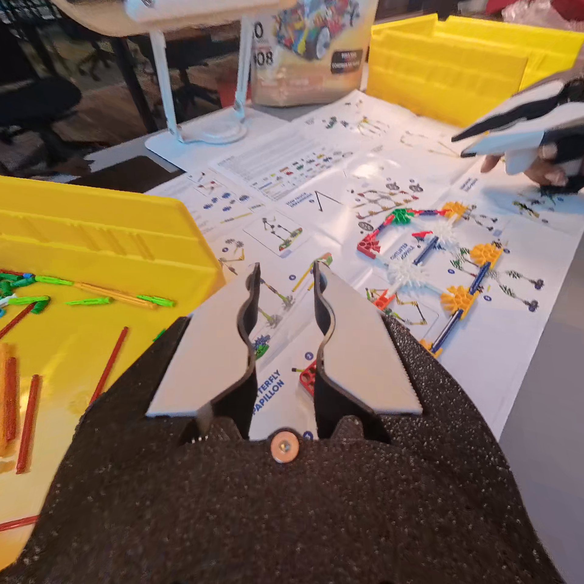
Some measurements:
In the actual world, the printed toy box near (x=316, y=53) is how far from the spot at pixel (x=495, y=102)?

0.313 m

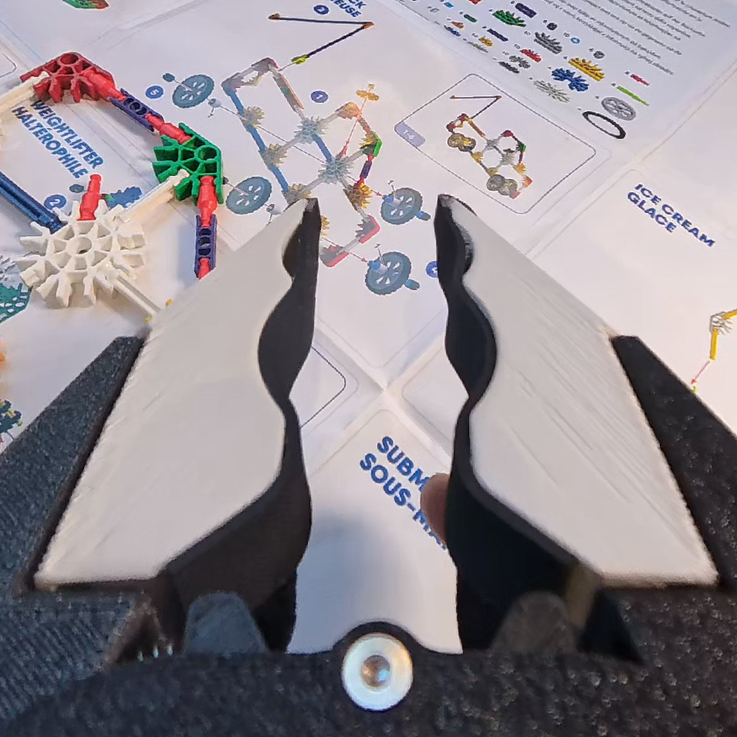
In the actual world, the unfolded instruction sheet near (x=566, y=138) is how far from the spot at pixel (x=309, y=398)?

0.151 m

